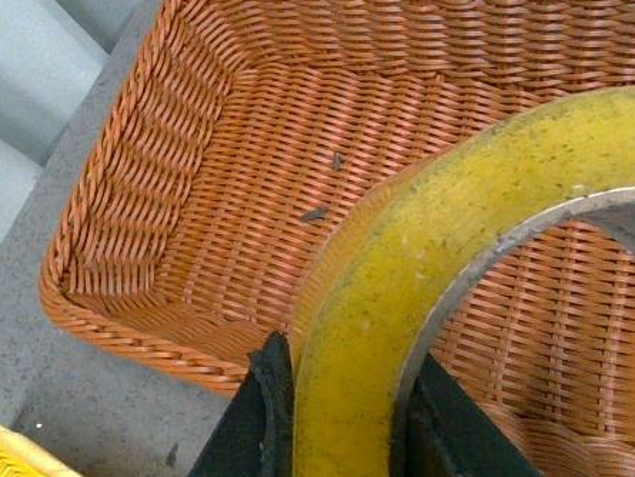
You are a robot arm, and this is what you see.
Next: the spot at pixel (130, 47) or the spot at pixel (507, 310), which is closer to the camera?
The spot at pixel (507, 310)
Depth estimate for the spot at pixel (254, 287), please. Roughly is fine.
32cm
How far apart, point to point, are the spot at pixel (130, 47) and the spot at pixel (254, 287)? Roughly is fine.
26cm
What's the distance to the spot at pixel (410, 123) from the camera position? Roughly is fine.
33cm
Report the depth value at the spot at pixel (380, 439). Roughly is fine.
8cm
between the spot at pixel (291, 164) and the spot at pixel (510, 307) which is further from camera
The spot at pixel (291, 164)
